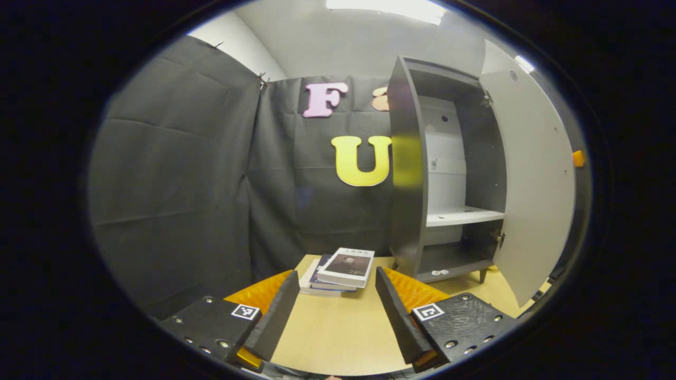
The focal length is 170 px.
> depth from camera for point (x=415, y=117)
Options: 16.4 in | 8.9 in | 4.8 in
16.4 in
> Depth check: is point (x=294, y=73) in front of point (x=245, y=240) from the camera's point of view?
Options: No | Yes
No
> Point (x=380, y=247) or point (x=395, y=217), which one's closer?
Options: point (x=395, y=217) | point (x=380, y=247)
point (x=395, y=217)
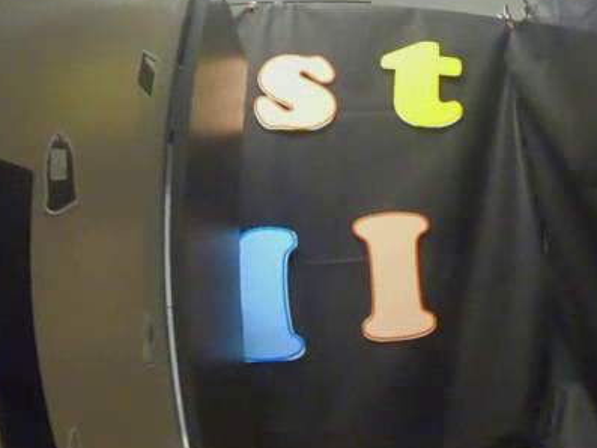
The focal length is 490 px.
> depth from camera for point (x=307, y=239)
Options: 17.9 in | 26.6 in | 39.6 in
39.6 in
> Depth check: is point (x=116, y=160) in front of point (x=367, y=370) from the camera's point of view?
Options: No | Yes
Yes
> Point (x=459, y=110) or point (x=57, y=409), which one's closer?
Options: point (x=57, y=409) | point (x=459, y=110)
point (x=57, y=409)
